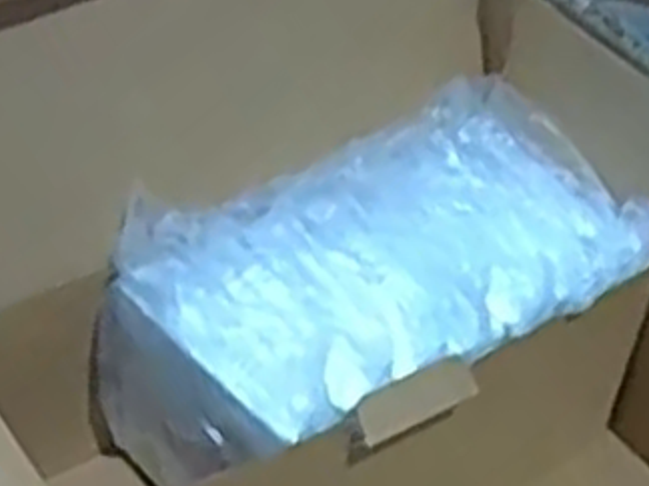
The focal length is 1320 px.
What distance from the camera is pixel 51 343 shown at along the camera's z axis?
43.0 cm

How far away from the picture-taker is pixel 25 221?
0.427m

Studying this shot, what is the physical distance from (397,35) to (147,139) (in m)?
0.097

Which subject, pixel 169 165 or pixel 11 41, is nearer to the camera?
pixel 11 41

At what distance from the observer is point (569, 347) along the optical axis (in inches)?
20.75

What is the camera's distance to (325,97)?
0.470 m

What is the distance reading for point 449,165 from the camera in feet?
1.488

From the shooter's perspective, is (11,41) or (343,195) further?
(343,195)

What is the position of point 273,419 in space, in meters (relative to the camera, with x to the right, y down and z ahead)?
(-0.015, 0.051, 0.380)

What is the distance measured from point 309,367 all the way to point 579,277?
9.4 centimetres

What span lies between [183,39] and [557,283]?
0.465 feet

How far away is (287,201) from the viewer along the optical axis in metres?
0.444

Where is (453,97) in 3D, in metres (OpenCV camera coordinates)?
(0.045, -0.051, 0.474)

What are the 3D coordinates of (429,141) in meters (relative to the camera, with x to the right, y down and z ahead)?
(0.035, -0.035, 0.460)

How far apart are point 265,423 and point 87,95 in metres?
0.121

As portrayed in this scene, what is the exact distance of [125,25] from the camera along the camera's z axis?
412mm

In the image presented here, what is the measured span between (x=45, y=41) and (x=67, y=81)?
0.017m

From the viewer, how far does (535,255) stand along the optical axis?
42.2 centimetres

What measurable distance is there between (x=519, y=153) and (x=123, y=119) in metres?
0.134

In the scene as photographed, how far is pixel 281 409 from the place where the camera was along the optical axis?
1.237 ft
